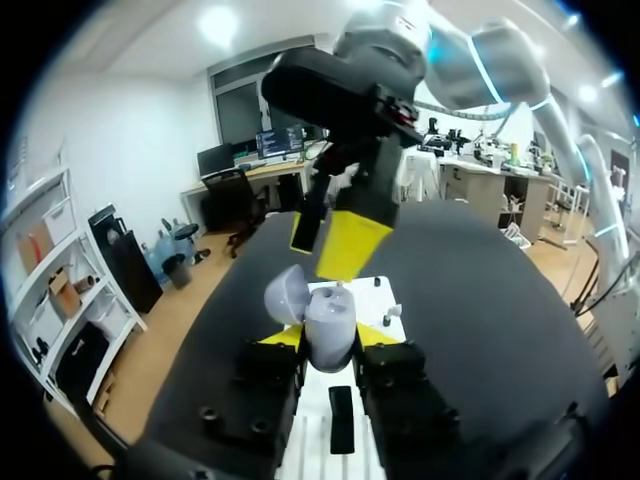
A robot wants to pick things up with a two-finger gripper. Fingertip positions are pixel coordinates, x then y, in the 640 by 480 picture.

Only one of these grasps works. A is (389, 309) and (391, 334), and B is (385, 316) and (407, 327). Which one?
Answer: A

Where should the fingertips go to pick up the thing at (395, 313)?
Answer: [[387, 305], [396, 338]]

